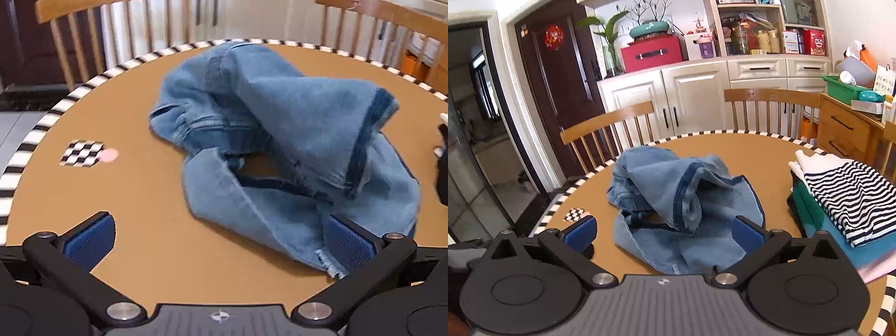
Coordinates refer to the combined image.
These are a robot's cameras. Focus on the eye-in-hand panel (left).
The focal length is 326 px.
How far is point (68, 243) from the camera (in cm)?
9.4
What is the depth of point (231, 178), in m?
0.332
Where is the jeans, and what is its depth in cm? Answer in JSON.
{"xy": [287, 139], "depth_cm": 33.3}
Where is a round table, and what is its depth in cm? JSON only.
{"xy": [138, 227], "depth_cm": 32.3}
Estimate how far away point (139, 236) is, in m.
0.312
